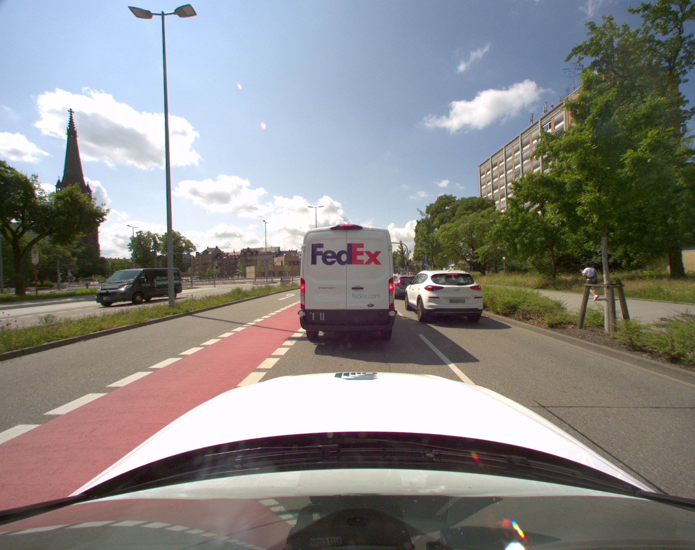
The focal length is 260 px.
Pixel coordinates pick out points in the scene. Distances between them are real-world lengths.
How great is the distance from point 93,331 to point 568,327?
11998 millimetres

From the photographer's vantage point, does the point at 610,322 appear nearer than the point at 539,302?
Yes

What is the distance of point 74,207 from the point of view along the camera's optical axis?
2302 centimetres

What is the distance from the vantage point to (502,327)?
727 centimetres

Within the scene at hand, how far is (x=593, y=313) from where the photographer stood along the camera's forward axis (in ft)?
22.0

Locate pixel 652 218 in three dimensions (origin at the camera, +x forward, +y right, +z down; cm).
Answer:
(1248, 1441, -261)

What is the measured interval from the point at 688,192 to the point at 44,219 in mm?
41273

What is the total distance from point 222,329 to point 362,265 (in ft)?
15.1

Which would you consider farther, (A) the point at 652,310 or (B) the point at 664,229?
(B) the point at 664,229

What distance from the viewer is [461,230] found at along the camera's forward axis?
29.5 meters

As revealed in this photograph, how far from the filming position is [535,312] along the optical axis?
26.3ft

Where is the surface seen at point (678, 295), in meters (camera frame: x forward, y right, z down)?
(9.52, 11.93, 0.79)

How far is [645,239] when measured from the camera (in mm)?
12843

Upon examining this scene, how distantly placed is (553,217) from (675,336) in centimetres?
318

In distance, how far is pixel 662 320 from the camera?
15.2ft

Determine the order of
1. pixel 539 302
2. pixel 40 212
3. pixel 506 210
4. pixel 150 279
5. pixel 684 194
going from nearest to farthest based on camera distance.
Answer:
pixel 539 302, pixel 684 194, pixel 150 279, pixel 506 210, pixel 40 212

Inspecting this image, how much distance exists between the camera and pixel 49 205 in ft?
73.7

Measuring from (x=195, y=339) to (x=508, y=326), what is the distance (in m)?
8.28

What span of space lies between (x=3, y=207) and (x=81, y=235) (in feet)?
16.2

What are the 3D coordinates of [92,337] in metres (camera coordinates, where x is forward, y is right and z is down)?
(6.41, -6.42, 1.55)

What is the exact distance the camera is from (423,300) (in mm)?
7958

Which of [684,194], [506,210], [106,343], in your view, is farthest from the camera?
[506,210]

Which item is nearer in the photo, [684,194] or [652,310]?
[652,310]
